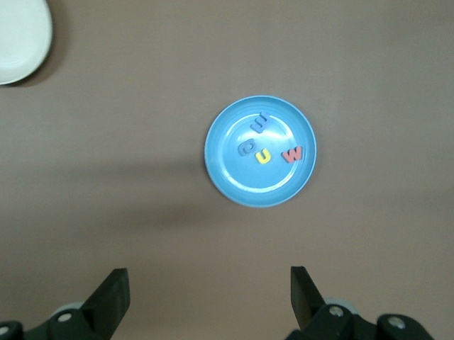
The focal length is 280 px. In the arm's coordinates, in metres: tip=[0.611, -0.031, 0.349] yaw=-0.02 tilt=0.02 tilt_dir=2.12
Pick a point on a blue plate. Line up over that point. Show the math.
Blue plate: at (260, 145)
Where the gripper would land: (222, 185)
Gap right in the image ≈ 0.070 m
Gap up in the image ≈ 0.070 m
Image right, in the arm's axes = (cos(yaw), sin(yaw)) = (cos(-0.02), sin(-0.02)) = (1.000, -0.020)
Image up, in the arm's axes = (-sin(yaw), cos(yaw)) = (0.020, 1.000)
Move = gap right × image right + gap up × image up = 0.070 × (1.000, -0.020) + 0.070 × (0.020, 1.000) = (0.071, 0.069) m
Target = tip + move = (0.611, -0.031) + (0.071, 0.069) = (0.682, 0.038) m
Distance to move = √(0.071² + 0.069²) = 0.099 m
Already lined up (within 0.02 m)? 0.099 ≥ 0.02, so no
